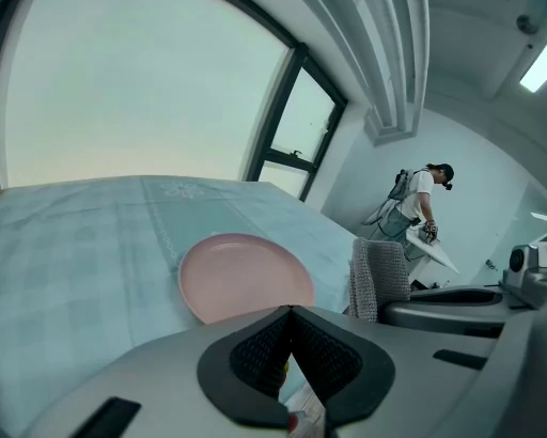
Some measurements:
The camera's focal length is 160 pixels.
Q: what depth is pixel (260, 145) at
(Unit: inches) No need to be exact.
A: Its depth is about 47 in.
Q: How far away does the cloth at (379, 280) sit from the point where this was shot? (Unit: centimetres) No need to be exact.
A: It's about 10 cm away.
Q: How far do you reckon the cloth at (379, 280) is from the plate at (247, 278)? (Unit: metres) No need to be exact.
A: Best guess: 0.26 m.
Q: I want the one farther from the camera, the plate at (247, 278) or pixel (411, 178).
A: Pixel (411, 178) sits farther back.
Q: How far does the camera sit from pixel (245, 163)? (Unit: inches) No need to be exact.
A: That's 51 in.
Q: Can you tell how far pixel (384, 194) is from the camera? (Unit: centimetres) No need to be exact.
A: Depth: 207 cm.
